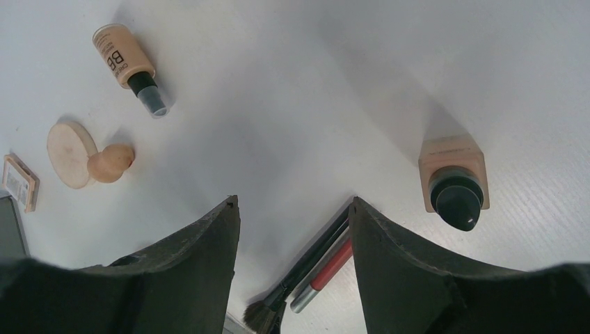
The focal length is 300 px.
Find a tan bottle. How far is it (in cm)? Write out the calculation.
Position in the image: (113, 40)
Edges: (117, 81), (149, 60)
Size in pixels = √((149 - 117)² + (81 - 60)²) = 38 px
True size ≈ 3.5 cm
Distance = focal length · true size / size in pixels = 300 · 3.5 / 38 = 27.6 cm
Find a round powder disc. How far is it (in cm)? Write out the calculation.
Position in the image: (70, 142)
Edges: (62, 122), (84, 186)
Size in pixels = √((84 - 62)² + (186 - 122)²) = 68 px
True size ≈ 8.5 cm
Distance = focal length · true size / size in pixels = 300 · 8.5 / 68 = 37.5 cm
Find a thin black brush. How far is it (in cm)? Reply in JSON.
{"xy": [261, 319], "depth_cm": 31.1}
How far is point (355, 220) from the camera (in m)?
0.132
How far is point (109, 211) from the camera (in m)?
0.400
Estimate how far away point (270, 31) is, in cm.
24.8
